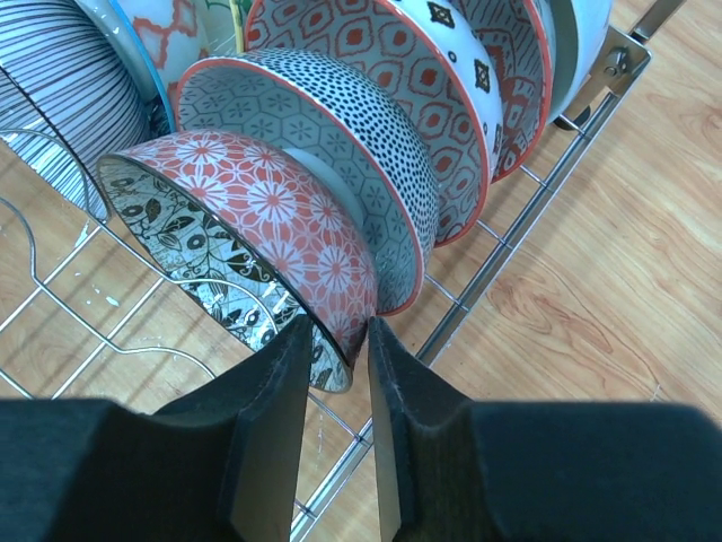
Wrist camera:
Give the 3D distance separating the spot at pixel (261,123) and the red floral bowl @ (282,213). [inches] 3.6
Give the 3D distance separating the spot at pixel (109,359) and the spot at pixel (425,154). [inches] 8.1
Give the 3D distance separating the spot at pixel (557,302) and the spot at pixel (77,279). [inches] 11.0
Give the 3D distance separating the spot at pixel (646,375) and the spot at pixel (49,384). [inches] 13.3
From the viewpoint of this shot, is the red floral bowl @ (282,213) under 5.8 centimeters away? no
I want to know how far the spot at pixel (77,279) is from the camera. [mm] 249
